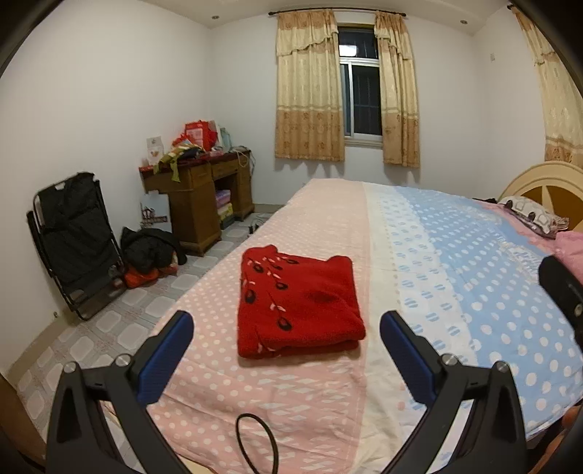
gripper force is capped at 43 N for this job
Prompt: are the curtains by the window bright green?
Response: no, they're cream and beige

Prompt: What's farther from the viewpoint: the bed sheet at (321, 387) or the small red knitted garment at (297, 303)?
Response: the small red knitted garment

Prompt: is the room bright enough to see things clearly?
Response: yes, the room is brightly lit and most things look fairly sharp.

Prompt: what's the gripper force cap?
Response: 43 N

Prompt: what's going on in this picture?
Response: a gripper is reaching over a bed with a folded red garment on it, in a white-walled bedroom with a wooden desk and a folded black chair by the left wall.

